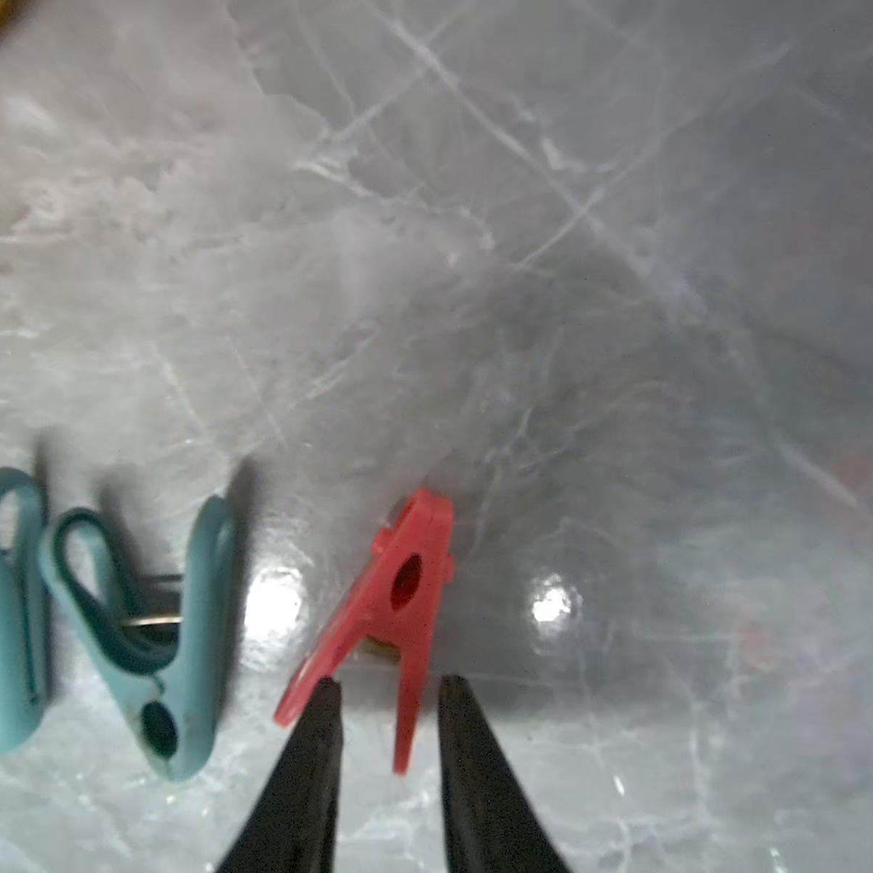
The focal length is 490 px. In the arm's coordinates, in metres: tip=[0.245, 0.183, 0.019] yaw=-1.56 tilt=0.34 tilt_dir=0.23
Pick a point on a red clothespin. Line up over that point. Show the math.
Red clothespin: pixel (401, 597)
Going straight down, the gripper lands at: (380, 666)
Gap right in the picture ≈ 0.005 m
Gap up in the picture ≈ 0.019 m
Picture right, in the arm's axes = (cos(yaw), sin(yaw)) = (cos(-1.56), sin(-1.56)) = (0.011, -1.000)
Picture up, in the arm's axes = (-sin(yaw), cos(yaw)) = (1.000, 0.011)
Move = gap right × picture right + gap up × picture up = 0.005 × (0.011, -1.000) + 0.019 × (1.000, 0.011) = (0.019, -0.005) m
Goal = tip + move = (0.245, 0.183) + (0.019, -0.005) = (0.264, 0.178) m
Distance to move = √(0.019² + (-0.005)²) = 0.01965 m
Lined up before moving (within 0.02 m)? 0.01965 < 0.02, so yes
